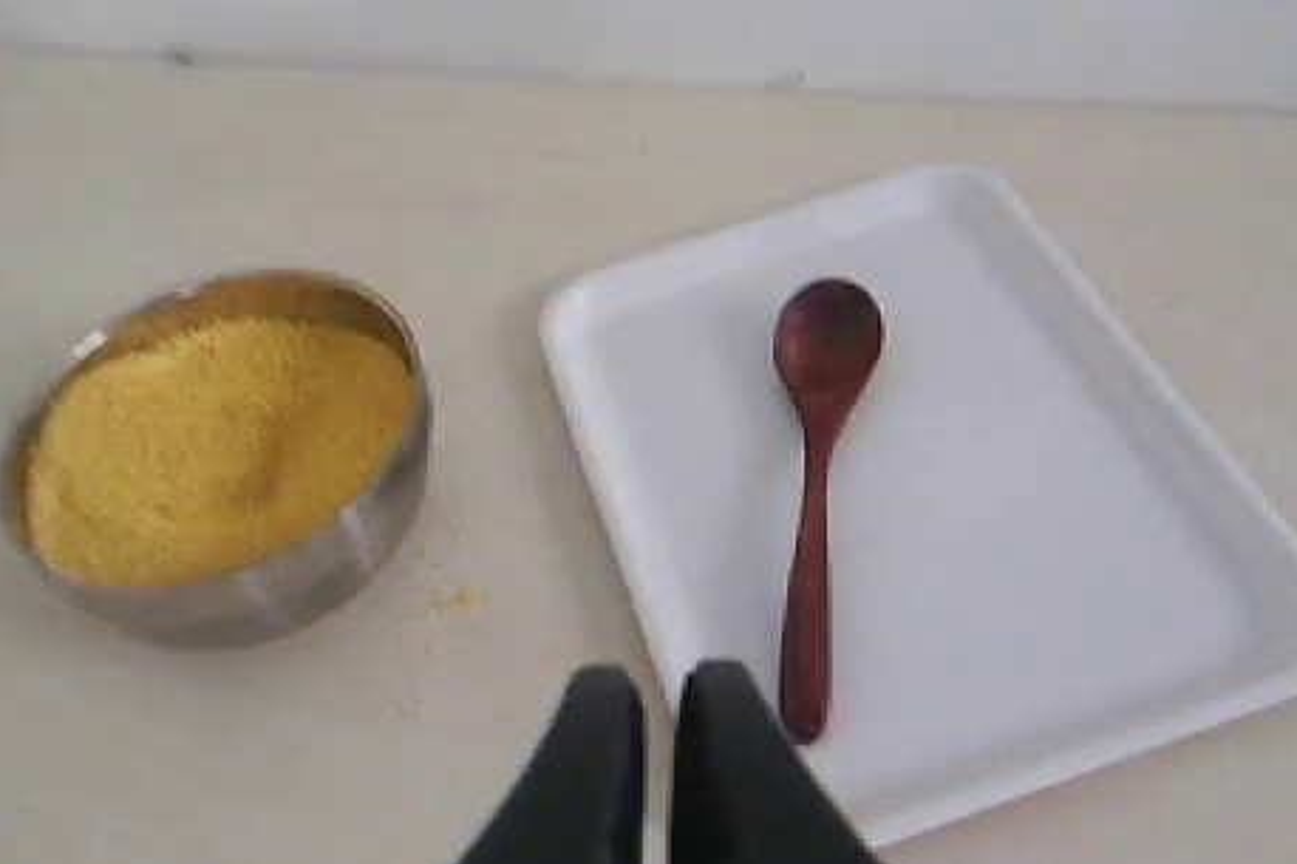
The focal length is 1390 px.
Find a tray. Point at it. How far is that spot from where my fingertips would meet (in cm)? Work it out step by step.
Where the fingertips would meet: pixel (662, 763), depth ≈ 12.0 cm
Tray: pixel (1074, 590), depth ≈ 43.8 cm
Ahead = object depth − fingertip depth = 43.8 − 12.0 = 31.8 cm
Right of the fingertips ≈ 12.7 cm
Down from the fingertips ≈ 3.0 cm
Distance = √(ahead² + right² + down²) = √(31.8² + 12.7² + 3.0²) = 34.4 cm
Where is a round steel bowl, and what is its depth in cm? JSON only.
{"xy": [267, 599], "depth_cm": 42.0}
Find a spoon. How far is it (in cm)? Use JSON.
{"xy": [828, 330], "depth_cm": 51.0}
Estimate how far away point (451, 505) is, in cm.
50.0
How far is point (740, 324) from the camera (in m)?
0.54
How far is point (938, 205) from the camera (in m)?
0.57
